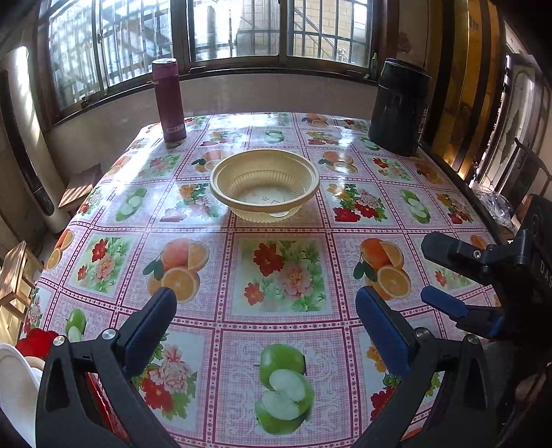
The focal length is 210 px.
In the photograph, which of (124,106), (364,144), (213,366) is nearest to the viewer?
(213,366)

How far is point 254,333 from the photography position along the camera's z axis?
0.588 ft

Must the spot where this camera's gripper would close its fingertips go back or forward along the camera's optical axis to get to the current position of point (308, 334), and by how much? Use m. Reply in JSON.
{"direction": "forward", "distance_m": 0.046}

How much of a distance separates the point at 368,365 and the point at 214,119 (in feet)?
2.17

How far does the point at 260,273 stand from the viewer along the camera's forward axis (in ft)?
0.74

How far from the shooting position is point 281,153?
1.040ft

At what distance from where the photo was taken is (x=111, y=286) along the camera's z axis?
0.20 metres

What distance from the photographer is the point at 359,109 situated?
1.11 metres

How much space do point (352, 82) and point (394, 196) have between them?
3.606 ft

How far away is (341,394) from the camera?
0.433 ft

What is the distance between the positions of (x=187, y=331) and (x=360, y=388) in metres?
0.17

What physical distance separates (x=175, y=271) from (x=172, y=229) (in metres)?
0.07

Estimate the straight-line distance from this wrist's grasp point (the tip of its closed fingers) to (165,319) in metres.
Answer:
0.07

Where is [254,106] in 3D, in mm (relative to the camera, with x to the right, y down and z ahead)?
(-64, -704, 1111)

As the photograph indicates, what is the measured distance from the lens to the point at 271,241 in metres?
0.26

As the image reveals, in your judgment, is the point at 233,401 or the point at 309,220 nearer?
the point at 233,401

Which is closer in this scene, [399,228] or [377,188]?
[399,228]

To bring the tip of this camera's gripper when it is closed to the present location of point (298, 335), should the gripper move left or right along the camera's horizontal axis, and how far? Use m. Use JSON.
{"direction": "right", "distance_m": 0.031}

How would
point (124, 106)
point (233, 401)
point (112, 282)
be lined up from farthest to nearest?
point (124, 106)
point (112, 282)
point (233, 401)

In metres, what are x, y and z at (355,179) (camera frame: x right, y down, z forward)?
(0.161, -0.084, 0.350)

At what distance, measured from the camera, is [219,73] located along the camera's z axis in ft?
3.15

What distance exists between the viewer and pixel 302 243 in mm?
252

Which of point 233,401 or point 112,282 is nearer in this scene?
point 233,401

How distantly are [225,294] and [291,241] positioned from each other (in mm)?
100

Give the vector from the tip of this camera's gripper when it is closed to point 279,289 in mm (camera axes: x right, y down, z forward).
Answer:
(15, 31, 80)

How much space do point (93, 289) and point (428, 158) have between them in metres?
0.78

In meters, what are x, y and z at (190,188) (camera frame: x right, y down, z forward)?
(-0.124, -0.062, 0.333)
